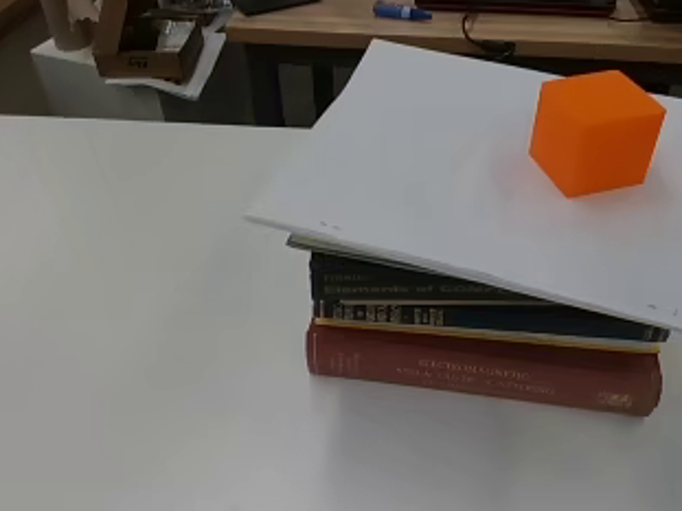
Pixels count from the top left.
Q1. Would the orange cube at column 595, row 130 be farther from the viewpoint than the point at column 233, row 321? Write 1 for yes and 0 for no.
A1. 0

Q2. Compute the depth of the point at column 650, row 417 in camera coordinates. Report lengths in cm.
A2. 47.1 cm

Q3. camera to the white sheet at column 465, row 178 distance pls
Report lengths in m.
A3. 0.401 m

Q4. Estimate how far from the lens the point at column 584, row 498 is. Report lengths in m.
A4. 0.429 m

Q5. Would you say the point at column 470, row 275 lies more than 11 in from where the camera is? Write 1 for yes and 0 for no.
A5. 1

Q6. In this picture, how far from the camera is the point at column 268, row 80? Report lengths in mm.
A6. 1350 mm

